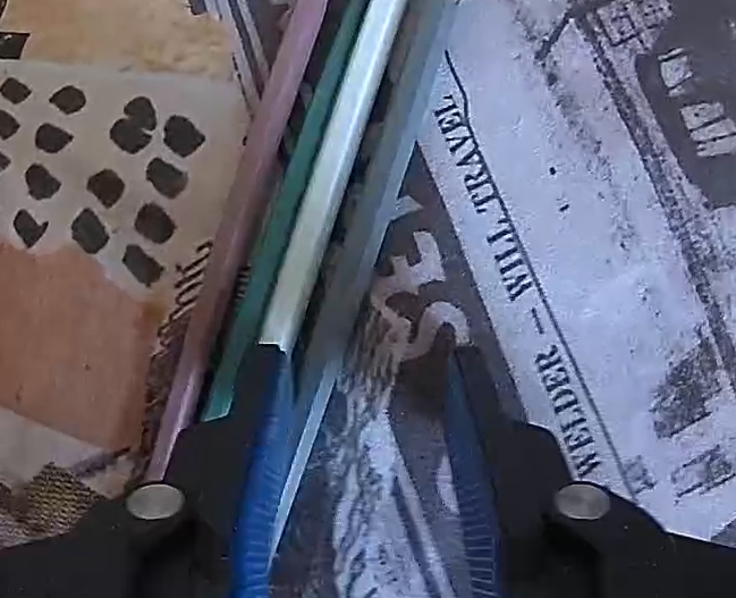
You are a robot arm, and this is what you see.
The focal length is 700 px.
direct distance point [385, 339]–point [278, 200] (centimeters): 3
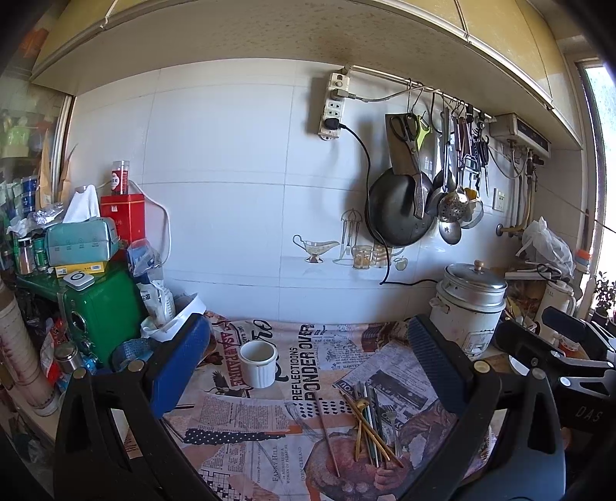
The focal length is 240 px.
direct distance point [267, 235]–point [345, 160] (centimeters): 30
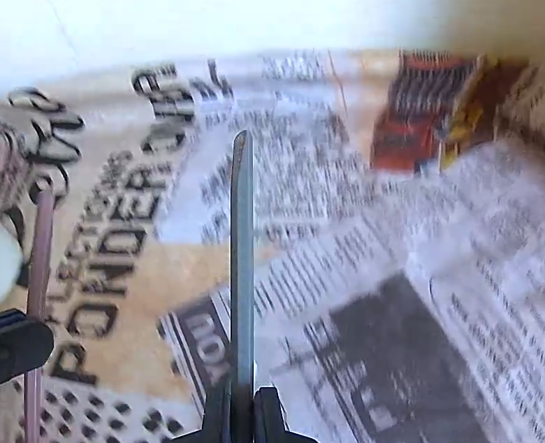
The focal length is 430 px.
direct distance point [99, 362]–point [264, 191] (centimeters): 16
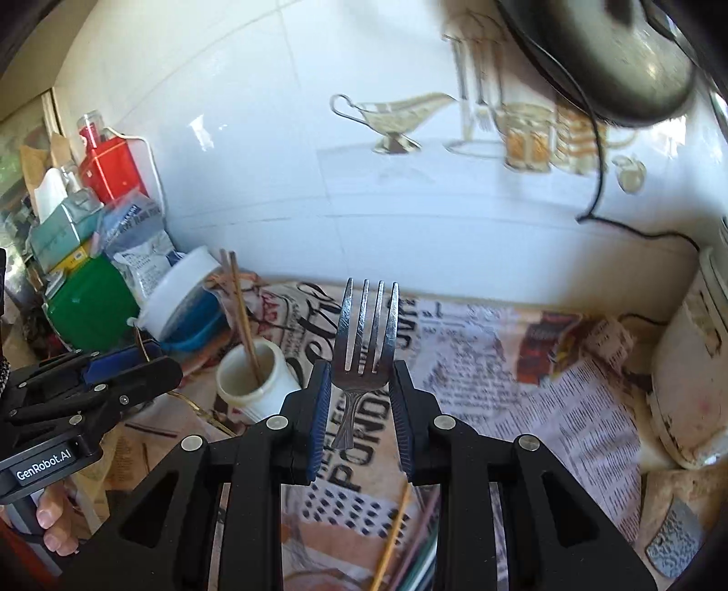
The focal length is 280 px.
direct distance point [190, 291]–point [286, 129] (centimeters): 27
